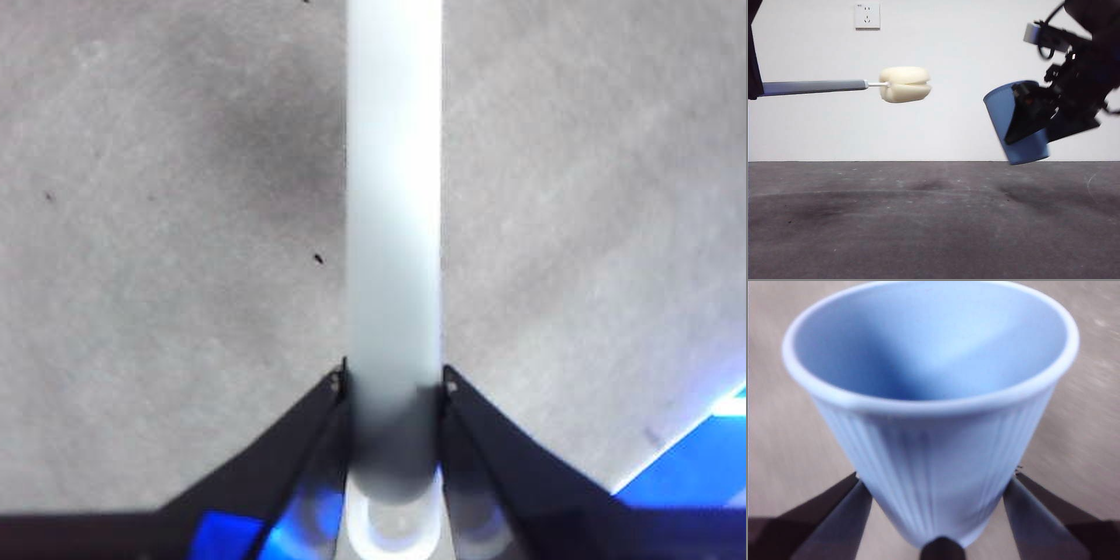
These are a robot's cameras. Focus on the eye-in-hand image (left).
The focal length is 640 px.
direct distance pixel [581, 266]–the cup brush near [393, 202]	18 cm
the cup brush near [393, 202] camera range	11 cm
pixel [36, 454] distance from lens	28 cm
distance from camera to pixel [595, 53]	28 cm
